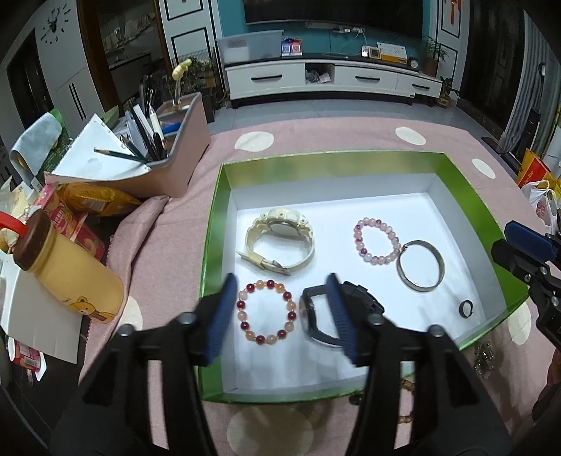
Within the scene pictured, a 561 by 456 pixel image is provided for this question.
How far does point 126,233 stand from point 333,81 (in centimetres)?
181.0

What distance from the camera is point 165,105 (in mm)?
317

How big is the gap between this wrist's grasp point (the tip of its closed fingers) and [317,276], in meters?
0.084

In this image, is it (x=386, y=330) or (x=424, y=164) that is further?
(x=424, y=164)

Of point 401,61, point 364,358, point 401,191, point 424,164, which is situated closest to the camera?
point 364,358

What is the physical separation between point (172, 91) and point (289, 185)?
1.777 metres

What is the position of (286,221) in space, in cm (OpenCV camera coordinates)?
(0.5, -0.1, 20.3)

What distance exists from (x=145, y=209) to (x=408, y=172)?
0.350 metres

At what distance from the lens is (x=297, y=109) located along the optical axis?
4.850 ft

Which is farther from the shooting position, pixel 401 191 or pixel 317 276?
pixel 401 191

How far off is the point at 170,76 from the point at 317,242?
1877 millimetres

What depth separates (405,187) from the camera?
0.829 feet

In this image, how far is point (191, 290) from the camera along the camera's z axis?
0.204 m

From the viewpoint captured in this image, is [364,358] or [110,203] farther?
[110,203]

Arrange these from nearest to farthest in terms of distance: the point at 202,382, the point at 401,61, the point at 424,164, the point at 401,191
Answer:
1. the point at 202,382
2. the point at 424,164
3. the point at 401,191
4. the point at 401,61

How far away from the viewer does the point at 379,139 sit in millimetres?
361

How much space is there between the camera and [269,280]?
0.199 metres

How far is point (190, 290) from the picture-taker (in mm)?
204

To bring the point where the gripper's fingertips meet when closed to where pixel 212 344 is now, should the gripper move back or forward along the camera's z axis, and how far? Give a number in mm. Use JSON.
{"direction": "back", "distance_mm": 63}

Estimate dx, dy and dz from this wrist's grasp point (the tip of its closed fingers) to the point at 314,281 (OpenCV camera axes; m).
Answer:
(0.033, 0.022, 0.071)

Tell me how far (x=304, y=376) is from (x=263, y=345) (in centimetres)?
4.5

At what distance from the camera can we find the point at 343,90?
1.506 meters

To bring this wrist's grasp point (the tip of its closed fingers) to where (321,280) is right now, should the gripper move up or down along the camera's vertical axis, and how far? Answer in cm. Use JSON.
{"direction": "down", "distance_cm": 2.1}

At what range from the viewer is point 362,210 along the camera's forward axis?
251 millimetres

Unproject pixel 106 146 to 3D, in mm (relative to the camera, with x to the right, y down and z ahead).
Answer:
(-273, -119, 239)

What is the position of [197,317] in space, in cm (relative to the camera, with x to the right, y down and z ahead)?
(-3.3, 3.8, 7.5)

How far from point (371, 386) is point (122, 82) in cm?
331.2
